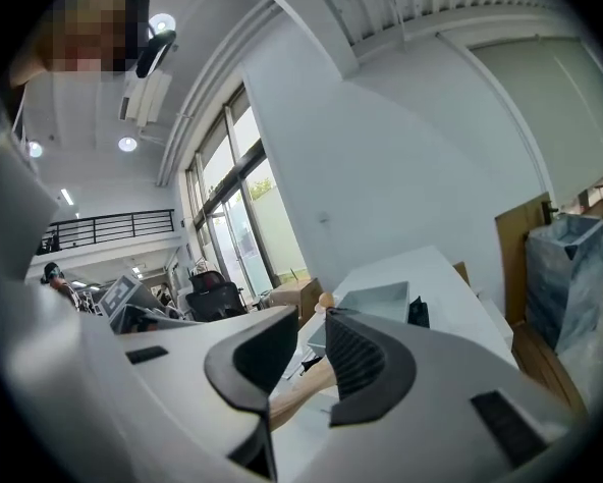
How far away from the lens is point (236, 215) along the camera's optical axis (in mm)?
2867

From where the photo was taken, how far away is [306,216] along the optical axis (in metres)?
1.555

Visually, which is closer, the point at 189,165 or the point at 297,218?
the point at 297,218

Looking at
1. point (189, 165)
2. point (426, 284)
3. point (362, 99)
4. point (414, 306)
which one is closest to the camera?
point (414, 306)

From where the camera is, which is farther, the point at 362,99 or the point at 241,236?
the point at 241,236

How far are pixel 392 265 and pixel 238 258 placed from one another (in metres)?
2.864

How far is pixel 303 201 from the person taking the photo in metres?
1.541

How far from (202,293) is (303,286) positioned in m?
0.922

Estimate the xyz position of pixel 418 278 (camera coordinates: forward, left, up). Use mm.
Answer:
(543, -487, -164)

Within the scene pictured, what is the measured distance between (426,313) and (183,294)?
534.5 cm

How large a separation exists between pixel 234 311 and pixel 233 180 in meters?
2.268

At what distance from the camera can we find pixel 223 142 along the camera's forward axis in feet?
9.328

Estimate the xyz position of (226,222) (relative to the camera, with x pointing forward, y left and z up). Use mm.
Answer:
(3069, 1579, 382)

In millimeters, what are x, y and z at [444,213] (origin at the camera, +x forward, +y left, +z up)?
(851, -1042, 191)

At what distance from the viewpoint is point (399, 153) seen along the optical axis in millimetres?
944

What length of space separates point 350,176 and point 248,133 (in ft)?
7.521

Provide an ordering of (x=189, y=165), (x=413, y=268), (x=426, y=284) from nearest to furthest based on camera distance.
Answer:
(x=426, y=284) → (x=413, y=268) → (x=189, y=165)

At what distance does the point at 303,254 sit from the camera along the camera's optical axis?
5.458 ft

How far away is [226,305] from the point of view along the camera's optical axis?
134.5 centimetres

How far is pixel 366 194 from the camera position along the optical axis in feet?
3.835

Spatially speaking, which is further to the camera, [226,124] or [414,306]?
[226,124]

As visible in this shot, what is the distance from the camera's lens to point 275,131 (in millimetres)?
1577

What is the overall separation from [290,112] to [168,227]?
5807 millimetres
